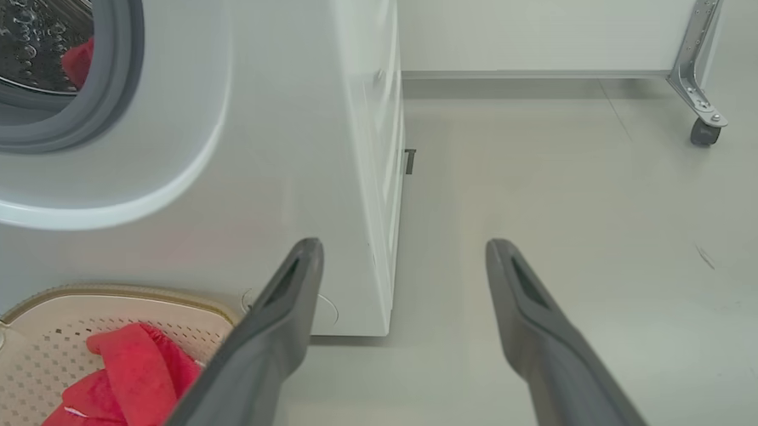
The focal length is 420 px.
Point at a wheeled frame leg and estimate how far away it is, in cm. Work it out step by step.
Position in the image: (711, 121)
Opposite edges: (690, 19), (701, 146)
Apparent span = sqrt((701 - 690)^2 + (146 - 19)^2) = 127 px
Real span ≈ 24.9 cm
Depth = focal length * real span / apparent span = 420 * 24.9 / 127 = 82.3 cm
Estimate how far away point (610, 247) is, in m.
0.63
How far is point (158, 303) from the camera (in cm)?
44.0
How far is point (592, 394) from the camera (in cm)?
6.8
